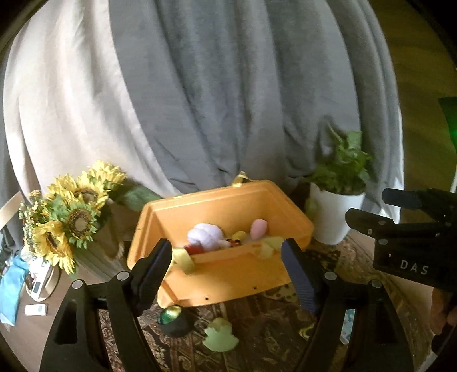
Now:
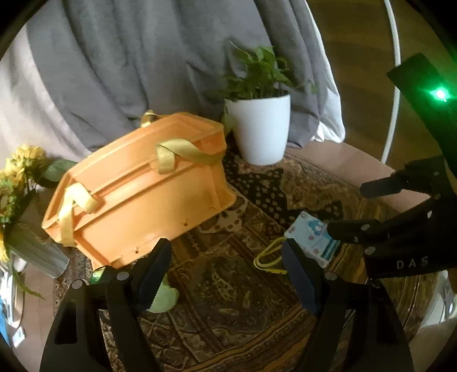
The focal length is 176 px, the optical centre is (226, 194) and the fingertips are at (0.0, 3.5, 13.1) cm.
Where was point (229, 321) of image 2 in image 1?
[267, 367]
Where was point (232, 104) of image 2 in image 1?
[318, 191]
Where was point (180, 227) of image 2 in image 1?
[250, 289]
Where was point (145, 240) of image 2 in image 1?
[217, 292]
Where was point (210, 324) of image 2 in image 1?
[253, 366]
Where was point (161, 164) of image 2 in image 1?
[262, 255]
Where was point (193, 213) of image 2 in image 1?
[263, 281]
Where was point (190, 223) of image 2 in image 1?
[259, 288]
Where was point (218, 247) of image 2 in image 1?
[275, 312]
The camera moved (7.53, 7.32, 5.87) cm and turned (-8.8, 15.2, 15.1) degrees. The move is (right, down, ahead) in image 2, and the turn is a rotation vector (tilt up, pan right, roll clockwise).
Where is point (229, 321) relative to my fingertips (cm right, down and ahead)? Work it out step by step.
In image 1: (267, 367)
Lens distortion: too large to triangulate
Depth ~ 16.8 cm
Right of the camera ~ 0.3 cm
Down from the camera ~ 15.0 cm
From the fingertips = (right, down, depth) - fingertips = (0.3, 15.0, 16.8) - (0.0, 3.5, 13.1) = (0.3, 11.5, 3.7) cm
Between the fingers? no
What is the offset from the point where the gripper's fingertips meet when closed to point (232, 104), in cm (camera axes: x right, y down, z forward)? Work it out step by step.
In image 1: (318, 191)
Lens distortion: too large to triangulate
Depth ~ 30.4 cm
Right of the camera ~ 1.1 cm
Down from the camera ~ -17.1 cm
From the fingertips = (right, down, depth) - fingertips = (1.1, -17.1, 30.4) - (0.0, 3.5, 13.1) = (1.1, -20.6, 17.3) cm
Between the fingers? no
